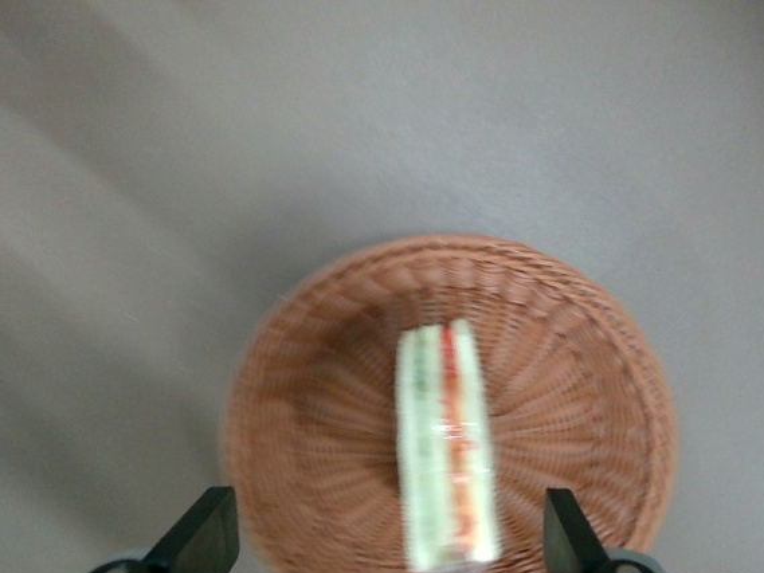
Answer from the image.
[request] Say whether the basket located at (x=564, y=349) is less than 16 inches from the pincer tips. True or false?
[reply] True.
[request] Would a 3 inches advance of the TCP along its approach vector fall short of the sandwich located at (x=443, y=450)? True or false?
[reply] True.
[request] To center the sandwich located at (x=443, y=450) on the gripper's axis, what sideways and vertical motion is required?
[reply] Right: 0.7 inches, down: 1.5 inches.
